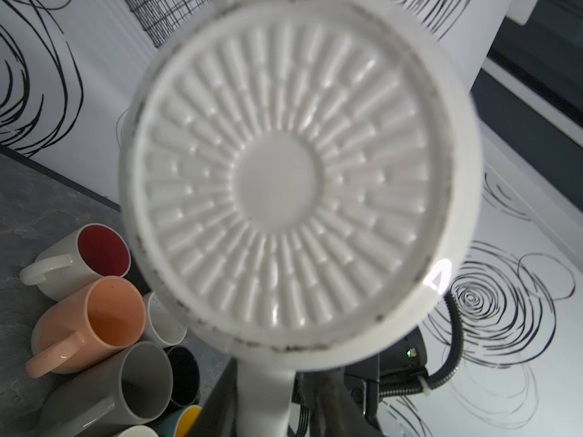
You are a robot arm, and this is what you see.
What's the camera depth reading for pixel x=506, y=314 in millimetres? The depth of pixel x=506, y=314 is 670 mm.
how far past pixel x=49, y=107 is pixel x=570, y=43, depth-wise
[millimetres] In this image, pixel x=570, y=43 is behind pixel x=49, y=107 by roughly 1287 mm.
Please report the distance between the lens and pixel x=174, y=188. [millimetres] The z-distance from the camera to pixel x=174, y=188 is 66 mm.
